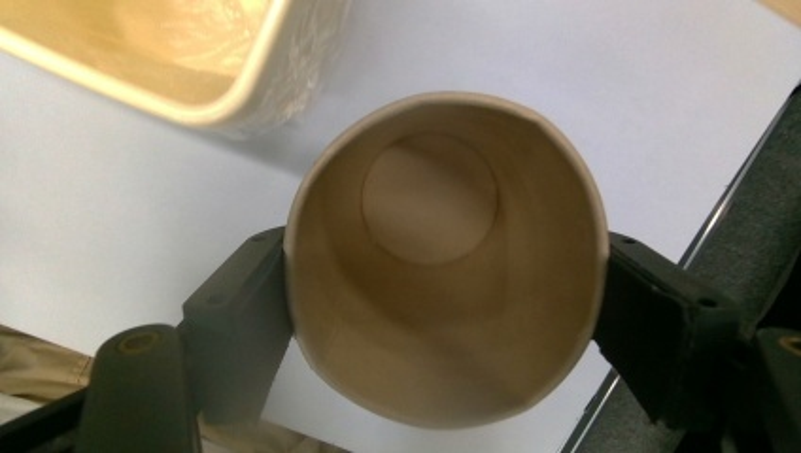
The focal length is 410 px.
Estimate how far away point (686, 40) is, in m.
0.32
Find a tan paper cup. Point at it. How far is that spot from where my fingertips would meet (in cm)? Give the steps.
Where the fingertips would meet: pixel (432, 250), depth: about 11.2 cm
Tan paper cup: pixel (444, 255), depth: about 17.8 cm
Ahead = object depth - fingertip depth = 17.8 - 11.2 = 6.6 cm
Right of the fingertips: about 1.1 cm
Down from the fingertips: about 0.6 cm
Total distance = sqrt(ahead^2 + right^2 + down^2) = sqrt(6.6^2 + 1.1^2 + 0.6^2) = 6.7 cm
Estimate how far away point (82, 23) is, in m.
0.25
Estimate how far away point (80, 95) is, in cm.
30.5
